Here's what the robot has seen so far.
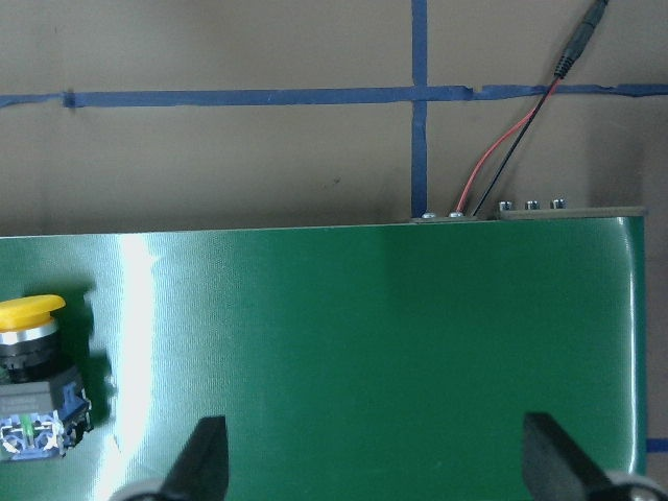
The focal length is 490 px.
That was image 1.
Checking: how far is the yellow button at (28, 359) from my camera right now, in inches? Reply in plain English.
I'd say 9.7 in.
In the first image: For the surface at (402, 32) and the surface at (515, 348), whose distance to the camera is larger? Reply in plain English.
The surface at (402, 32).
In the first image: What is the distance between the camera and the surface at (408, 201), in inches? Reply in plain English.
12.9 in from the camera.
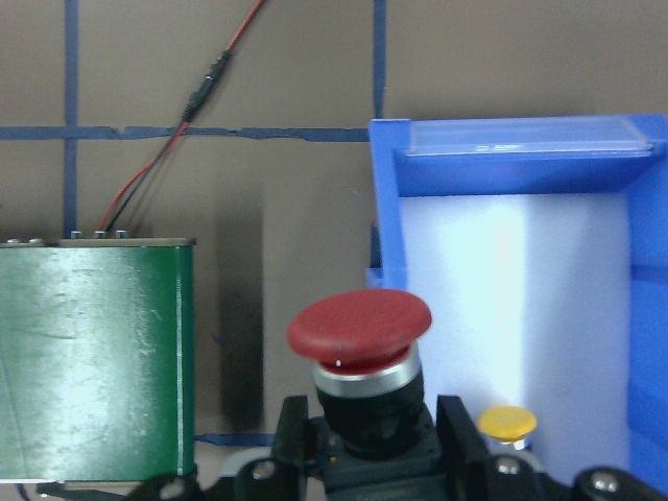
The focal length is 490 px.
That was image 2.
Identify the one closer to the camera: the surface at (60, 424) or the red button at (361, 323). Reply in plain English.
The red button at (361, 323) is in front.
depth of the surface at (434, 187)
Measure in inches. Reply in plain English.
Close to 13.3 in.
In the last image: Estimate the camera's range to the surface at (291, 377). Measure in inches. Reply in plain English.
It's about 15.0 in away.
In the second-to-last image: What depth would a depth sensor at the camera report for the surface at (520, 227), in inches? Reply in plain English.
Around 10.1 in.
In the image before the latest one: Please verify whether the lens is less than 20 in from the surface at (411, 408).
Yes
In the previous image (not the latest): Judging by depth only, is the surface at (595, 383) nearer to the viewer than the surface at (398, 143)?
Yes
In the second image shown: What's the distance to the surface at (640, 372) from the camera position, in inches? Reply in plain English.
The depth is 13.4 in.
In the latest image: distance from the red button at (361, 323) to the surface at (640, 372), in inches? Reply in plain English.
Around 11.7 in.
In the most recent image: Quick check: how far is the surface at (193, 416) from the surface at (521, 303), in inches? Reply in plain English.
Somewhere around 9.5 in.
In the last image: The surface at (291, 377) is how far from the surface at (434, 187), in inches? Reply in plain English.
I'd say 7.2 in.
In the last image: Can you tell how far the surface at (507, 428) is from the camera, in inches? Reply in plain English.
It's about 13.0 in away.
